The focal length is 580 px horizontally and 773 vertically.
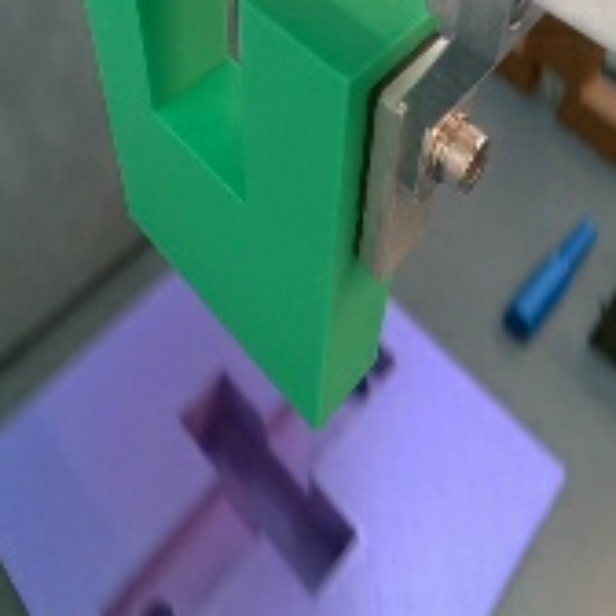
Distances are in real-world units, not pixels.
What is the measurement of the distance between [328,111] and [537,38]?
0.462 m

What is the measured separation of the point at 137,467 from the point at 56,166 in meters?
0.186

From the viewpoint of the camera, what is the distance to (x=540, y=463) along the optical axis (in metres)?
0.311

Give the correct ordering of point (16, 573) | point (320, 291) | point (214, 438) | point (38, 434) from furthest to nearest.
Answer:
point (214, 438)
point (38, 434)
point (16, 573)
point (320, 291)

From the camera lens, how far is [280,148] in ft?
0.426

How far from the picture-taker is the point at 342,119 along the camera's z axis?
0.364ft

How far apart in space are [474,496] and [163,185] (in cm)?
20.6

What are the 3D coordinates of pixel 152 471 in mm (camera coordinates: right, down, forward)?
(-82, 64, 300)

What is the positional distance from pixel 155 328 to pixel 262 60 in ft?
0.783

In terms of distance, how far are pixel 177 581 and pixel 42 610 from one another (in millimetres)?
65

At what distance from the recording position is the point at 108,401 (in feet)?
1.040

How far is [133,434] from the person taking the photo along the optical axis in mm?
309

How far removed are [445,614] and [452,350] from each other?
163 millimetres

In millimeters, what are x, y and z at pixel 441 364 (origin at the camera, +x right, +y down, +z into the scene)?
(78, 25, 337)

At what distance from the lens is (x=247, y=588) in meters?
0.276

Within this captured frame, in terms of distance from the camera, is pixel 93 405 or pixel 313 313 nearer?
pixel 313 313

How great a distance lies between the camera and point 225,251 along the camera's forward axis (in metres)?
0.172

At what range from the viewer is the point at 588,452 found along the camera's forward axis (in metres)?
0.375

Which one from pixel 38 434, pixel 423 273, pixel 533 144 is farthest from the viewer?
pixel 533 144

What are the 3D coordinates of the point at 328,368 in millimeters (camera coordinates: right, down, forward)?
(6, 13, 163)

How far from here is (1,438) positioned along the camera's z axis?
11.97 inches

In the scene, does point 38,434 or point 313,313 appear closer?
point 313,313

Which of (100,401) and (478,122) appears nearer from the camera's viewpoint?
(100,401)
